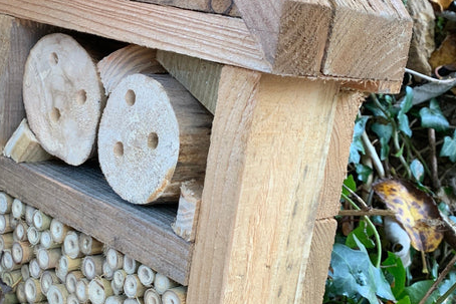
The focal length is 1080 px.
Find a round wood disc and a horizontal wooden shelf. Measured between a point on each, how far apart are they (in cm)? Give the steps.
Round wood disc: at (63, 97), depth ≈ 69.6 cm
Horizontal wooden shelf: at (99, 213), depth ≈ 65.5 cm
Offset in the image plane ≈ 7.5 cm
Depth offset = 69.6 - 65.5 = 4.1 cm
Total distance = √(offset in the image plane² + depth offset²) = √(7.5² + 4.1²) = 8.5 cm
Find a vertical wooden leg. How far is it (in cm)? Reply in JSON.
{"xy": [0, 124], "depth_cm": 74.2}
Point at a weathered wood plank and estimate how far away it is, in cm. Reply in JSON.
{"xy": [136, 22], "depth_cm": 61.6}
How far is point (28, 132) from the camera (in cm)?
72.5
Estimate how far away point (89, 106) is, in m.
0.671
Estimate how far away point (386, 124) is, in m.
0.921
